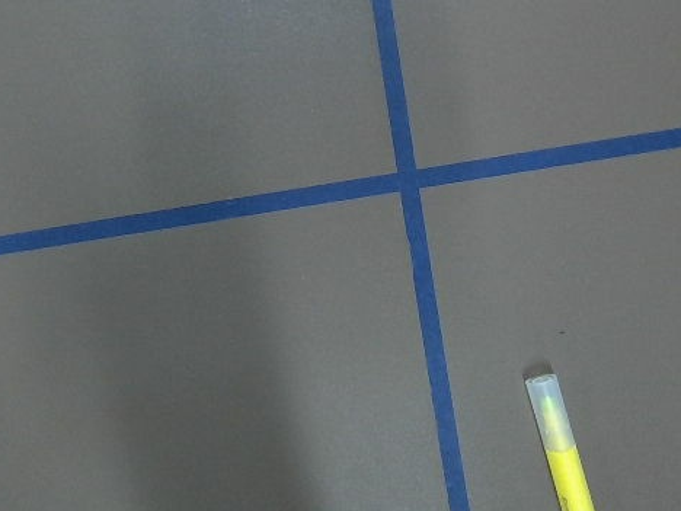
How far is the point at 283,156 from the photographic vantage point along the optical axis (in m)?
0.349

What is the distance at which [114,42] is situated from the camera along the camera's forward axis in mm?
346

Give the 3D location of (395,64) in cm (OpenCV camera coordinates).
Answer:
(2.9, -10.0, 34.8)

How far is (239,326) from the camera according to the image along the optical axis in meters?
0.353

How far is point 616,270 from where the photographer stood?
353 millimetres

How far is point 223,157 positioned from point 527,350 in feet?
0.614

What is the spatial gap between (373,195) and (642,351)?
0.160m

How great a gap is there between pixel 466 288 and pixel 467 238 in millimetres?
26

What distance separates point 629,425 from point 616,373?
0.028 m

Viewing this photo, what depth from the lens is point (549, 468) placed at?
1.171 ft

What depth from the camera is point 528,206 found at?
1.152 ft

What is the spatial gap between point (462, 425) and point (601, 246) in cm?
11.7

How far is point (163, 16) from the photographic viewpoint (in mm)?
345

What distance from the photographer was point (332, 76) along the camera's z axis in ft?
1.140

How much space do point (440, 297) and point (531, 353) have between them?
5.5 cm

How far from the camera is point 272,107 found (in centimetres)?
34.8

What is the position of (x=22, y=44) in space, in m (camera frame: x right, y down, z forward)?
(-0.170, -0.112, 0.346)

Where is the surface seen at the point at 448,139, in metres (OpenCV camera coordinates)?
(0.056, -0.061, 0.349)
